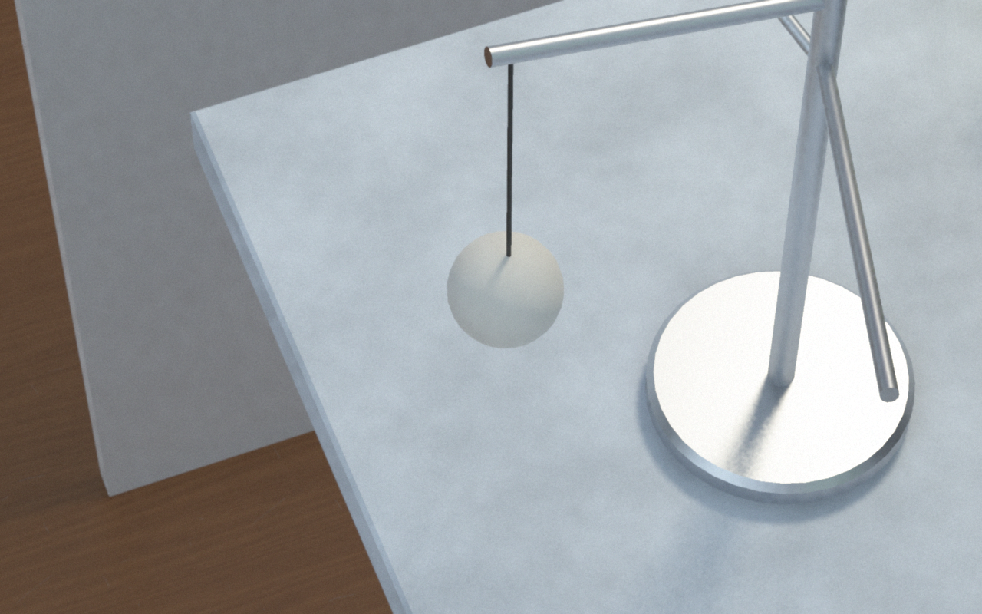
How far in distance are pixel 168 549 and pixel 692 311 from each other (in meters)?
0.976

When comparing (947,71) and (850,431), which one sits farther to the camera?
(947,71)

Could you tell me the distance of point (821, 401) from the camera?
1.299 meters

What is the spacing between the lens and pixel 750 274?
1.335 metres

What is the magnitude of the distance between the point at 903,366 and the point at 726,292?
0.078 meters

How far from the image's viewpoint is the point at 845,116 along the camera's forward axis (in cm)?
140.0

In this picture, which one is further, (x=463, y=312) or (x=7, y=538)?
(x=7, y=538)

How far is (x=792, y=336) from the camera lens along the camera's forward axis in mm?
1275

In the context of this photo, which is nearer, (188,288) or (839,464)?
(839,464)

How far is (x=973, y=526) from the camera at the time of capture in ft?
4.206

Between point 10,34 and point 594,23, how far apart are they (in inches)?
45.29

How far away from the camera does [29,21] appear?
6.046 ft

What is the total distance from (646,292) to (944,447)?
0.459 ft

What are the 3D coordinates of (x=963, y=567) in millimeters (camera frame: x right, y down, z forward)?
(185, 102, 1271)

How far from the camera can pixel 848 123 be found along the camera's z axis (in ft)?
4.585

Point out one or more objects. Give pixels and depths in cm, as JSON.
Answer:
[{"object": "ball", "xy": [505, 290], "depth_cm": 116.5}]

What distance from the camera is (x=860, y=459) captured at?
1283 millimetres

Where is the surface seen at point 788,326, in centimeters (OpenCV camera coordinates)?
(11.6, 0.8, 126.9)
